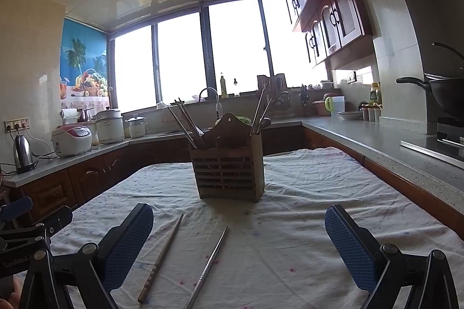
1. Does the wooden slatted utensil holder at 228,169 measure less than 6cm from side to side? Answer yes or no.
no
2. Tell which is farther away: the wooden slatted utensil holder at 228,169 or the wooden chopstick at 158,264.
the wooden slatted utensil holder
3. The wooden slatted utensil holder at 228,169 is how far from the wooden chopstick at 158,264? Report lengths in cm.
22.4cm
